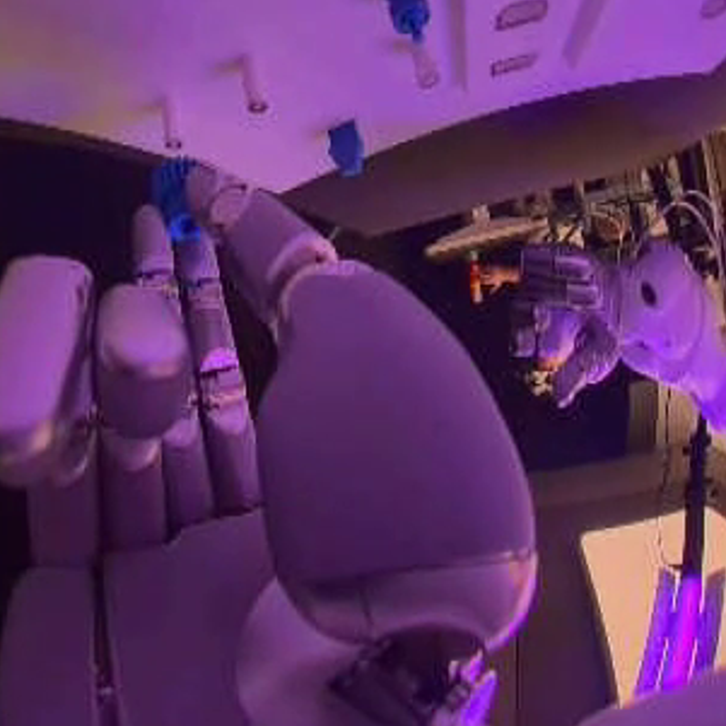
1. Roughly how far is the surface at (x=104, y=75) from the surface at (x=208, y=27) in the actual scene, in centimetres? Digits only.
4.3
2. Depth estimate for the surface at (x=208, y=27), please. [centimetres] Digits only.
7.7
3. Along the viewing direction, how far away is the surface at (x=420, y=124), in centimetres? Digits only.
20.3
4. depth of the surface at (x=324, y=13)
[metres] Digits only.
0.090
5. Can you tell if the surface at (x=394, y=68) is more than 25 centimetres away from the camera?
Nope
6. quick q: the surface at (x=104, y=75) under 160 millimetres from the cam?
Yep
